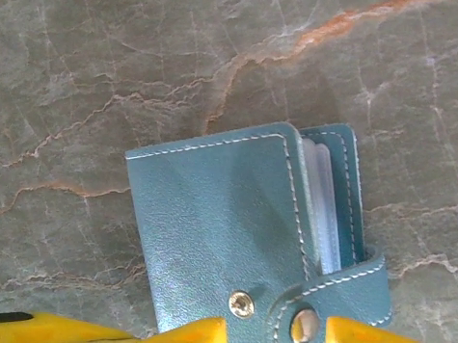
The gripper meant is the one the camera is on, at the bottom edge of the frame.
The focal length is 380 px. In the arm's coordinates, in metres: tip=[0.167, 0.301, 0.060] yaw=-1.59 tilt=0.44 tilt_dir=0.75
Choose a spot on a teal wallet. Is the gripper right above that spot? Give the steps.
Teal wallet: pixel (240, 242)
Where the gripper would land: (289, 315)
Error right in the image ~ -0.016 m
Error up in the image ~ 0.019 m
Image right, in the arm's axes = (cos(yaw), sin(yaw)) = (cos(-1.59), sin(-1.59)) = (-0.019, -1.000)
Image up, in the arm's axes = (-sin(yaw), cos(yaw)) = (1.000, -0.019)
Move = error right * image right + error up * image up = -0.016 * (-0.019, -1.000) + 0.019 * (1.000, -0.019) = (0.019, 0.016) m
New position = tip + move = (0.167, 0.301) + (0.019, 0.016) = (0.186, 0.317) m
Distance to move = sqrt(0.019**2 + 0.016**2) = 0.025 m
Lined up (within 0.02 m)? 0.025 >= 0.02, so no
